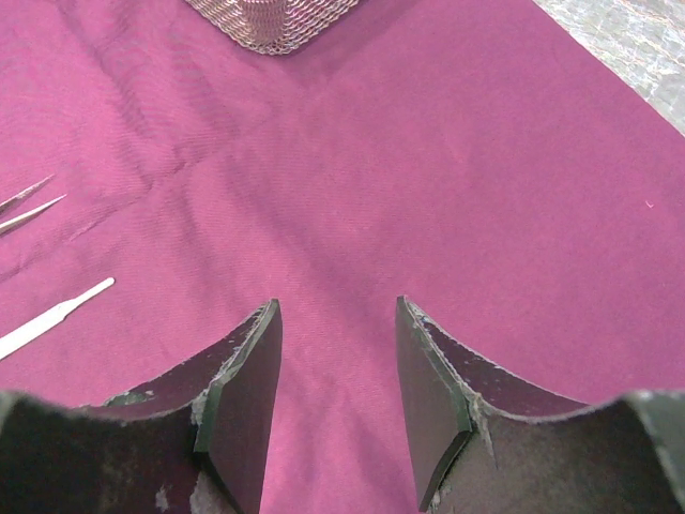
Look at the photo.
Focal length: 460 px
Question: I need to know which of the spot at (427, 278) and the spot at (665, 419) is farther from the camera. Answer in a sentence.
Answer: Of the spot at (427, 278) and the spot at (665, 419), the more remote from the camera is the spot at (427, 278).

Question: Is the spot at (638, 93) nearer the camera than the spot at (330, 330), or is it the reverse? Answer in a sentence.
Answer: In the depth comparison of the spot at (638, 93) and the spot at (330, 330), the closer one is the spot at (330, 330).

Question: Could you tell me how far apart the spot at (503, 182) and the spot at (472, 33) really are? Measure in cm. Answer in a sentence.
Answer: The real-world distance between the spot at (503, 182) and the spot at (472, 33) is approximately 12.4 centimetres.

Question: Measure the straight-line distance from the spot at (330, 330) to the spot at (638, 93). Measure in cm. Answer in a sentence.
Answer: A straight line from the spot at (330, 330) to the spot at (638, 93) would be 28.9 centimetres long.

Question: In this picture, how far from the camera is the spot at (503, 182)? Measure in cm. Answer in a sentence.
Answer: From the viewpoint of this photo, the spot at (503, 182) is 30.8 centimetres away.

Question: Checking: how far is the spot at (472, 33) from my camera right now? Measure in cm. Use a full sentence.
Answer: The distance between the camera and the spot at (472, 33) comes out to 34.6 centimetres.

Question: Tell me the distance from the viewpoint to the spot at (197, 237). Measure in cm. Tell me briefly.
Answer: The spot at (197, 237) is at a depth of 28.1 centimetres.

